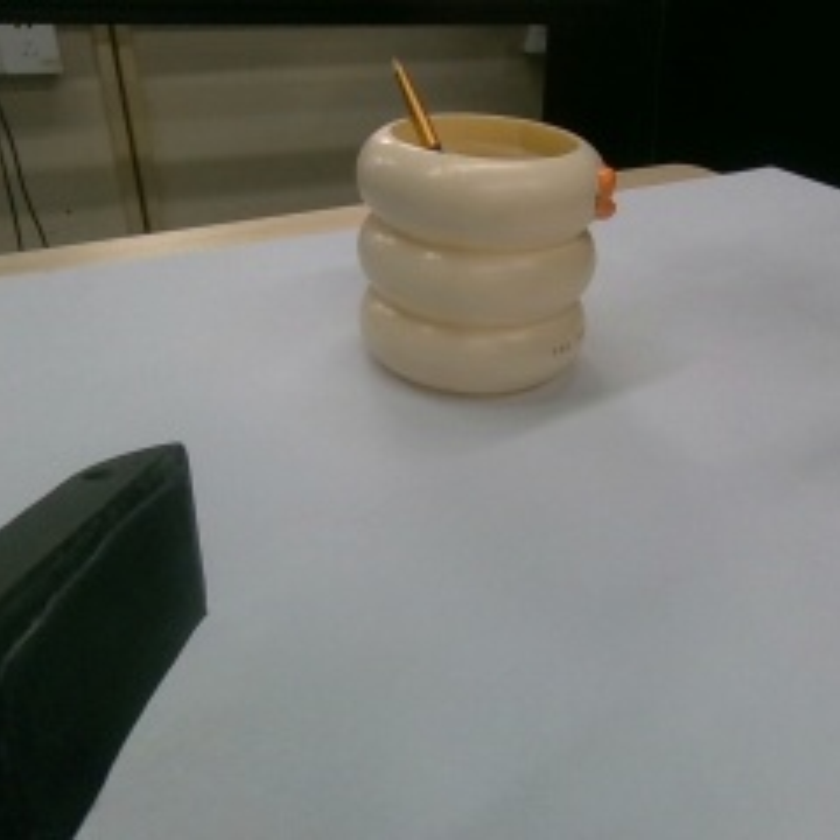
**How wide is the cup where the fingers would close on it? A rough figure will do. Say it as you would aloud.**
Four inches.

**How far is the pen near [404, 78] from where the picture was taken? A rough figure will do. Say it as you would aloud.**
Thirteen inches.

